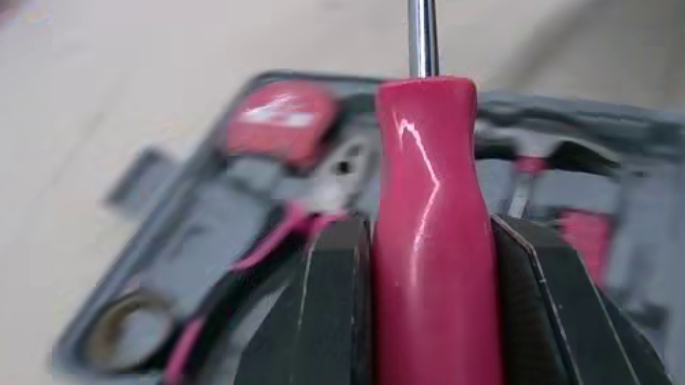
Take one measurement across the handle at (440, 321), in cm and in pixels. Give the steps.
True size: about 1.8 cm
Edges: (376, 325), (498, 319)
Size in the image = sqrt((498 - 376)^2 + (325 - 319)^2) = 122 px
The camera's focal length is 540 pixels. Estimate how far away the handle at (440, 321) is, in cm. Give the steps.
Depth = focal length * true size / size in the image = 540 * 1.8 / 122 = 8.0 cm
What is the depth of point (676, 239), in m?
0.205
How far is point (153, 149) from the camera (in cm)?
32.6
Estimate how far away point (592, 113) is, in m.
0.245
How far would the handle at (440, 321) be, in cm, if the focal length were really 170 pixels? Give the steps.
Depth = focal length * true size / size in the image = 170 * 1.8 / 122 = 2.5 cm
